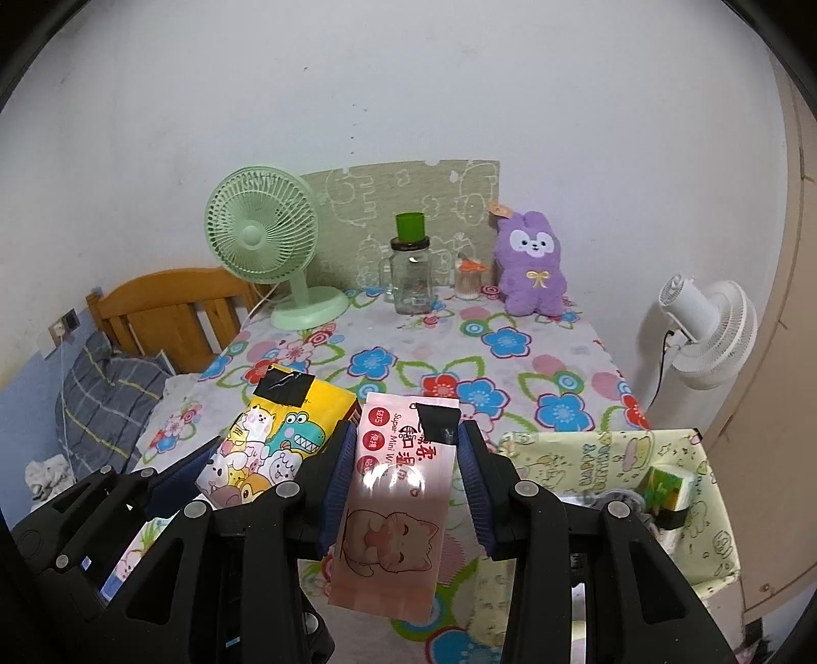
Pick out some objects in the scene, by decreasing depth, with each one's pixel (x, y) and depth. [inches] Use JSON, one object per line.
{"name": "wooden headboard", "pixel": [151, 313], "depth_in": 31.8}
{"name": "small glass jar", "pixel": [469, 272], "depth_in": 23.6}
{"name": "small glass jar", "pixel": [410, 268], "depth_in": 21.8}
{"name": "purple plush toy", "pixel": [527, 251], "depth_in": 21.5}
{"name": "green electric fan", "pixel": [261, 223], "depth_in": 17.2}

